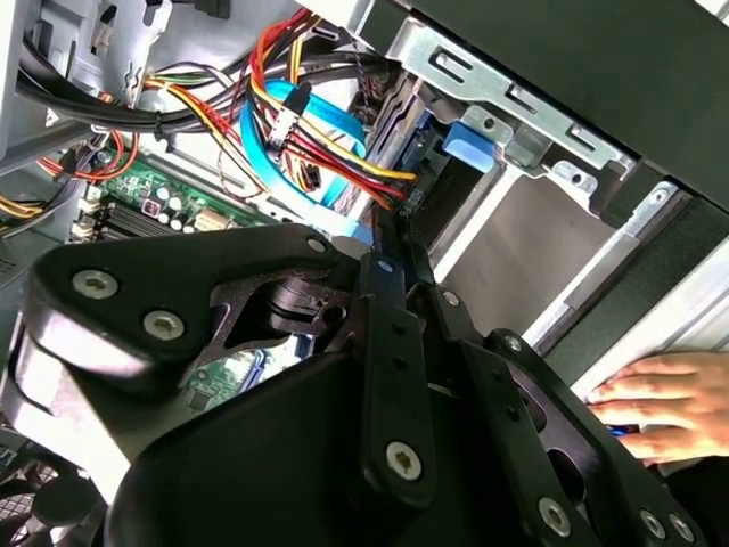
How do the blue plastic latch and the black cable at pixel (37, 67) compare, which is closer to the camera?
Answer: The blue plastic latch.
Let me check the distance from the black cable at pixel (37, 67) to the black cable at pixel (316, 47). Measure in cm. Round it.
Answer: About 12 centimeters.
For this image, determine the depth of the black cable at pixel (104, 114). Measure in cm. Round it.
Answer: About 23 centimeters.
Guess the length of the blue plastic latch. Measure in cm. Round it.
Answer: About 2 centimeters.
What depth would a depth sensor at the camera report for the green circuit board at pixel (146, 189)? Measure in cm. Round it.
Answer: About 31 centimeters.
